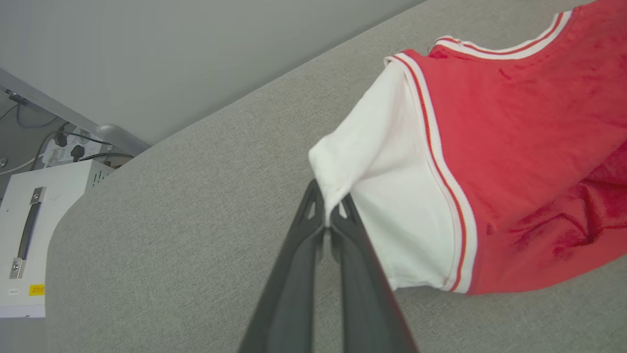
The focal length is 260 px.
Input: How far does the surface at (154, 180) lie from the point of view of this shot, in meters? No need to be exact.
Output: 0.27 m
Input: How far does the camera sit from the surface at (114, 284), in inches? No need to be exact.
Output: 10 in
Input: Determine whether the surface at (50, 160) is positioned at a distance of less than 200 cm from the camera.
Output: yes
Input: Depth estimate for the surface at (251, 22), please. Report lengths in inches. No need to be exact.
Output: 16 in
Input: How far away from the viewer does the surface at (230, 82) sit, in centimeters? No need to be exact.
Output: 50 cm
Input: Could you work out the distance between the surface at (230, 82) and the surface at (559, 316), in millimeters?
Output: 554 mm
